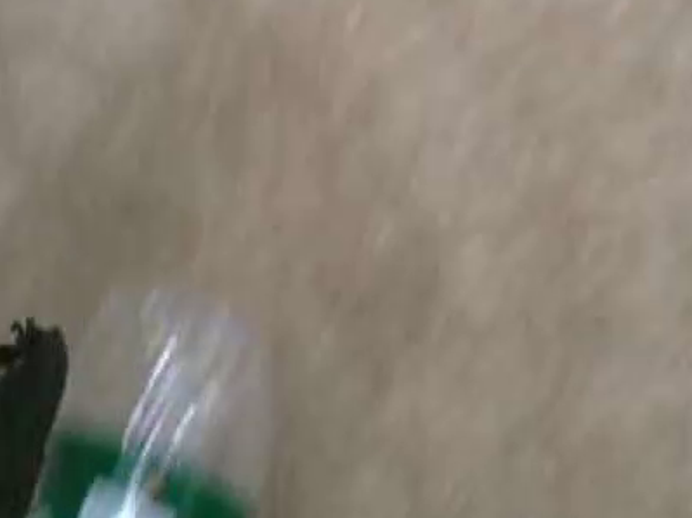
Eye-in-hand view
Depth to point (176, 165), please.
Approx. 311 millimetres.
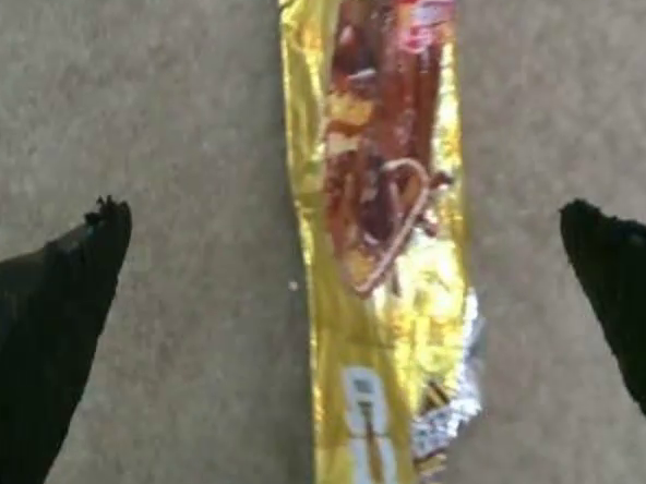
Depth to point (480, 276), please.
Approx. 207 millimetres.
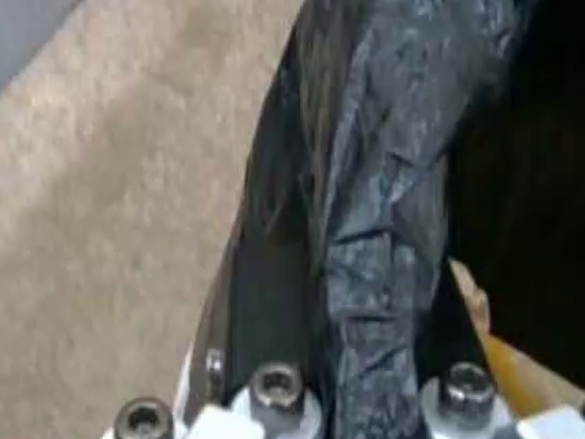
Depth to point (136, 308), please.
Approx. 473 millimetres.
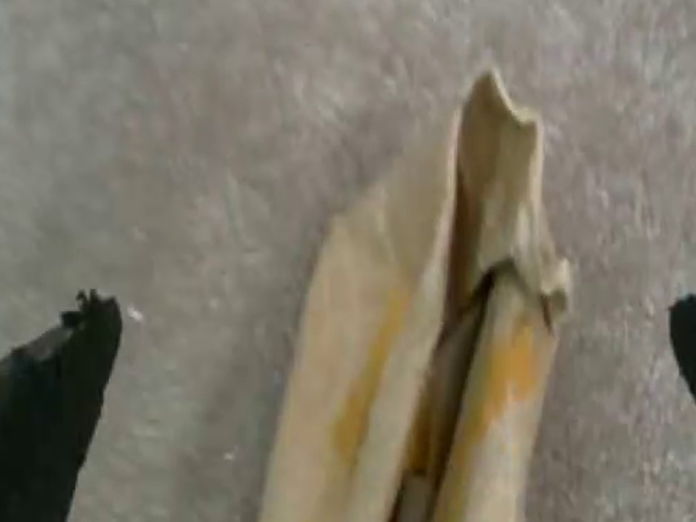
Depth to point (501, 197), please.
Approx. 173 millimetres.
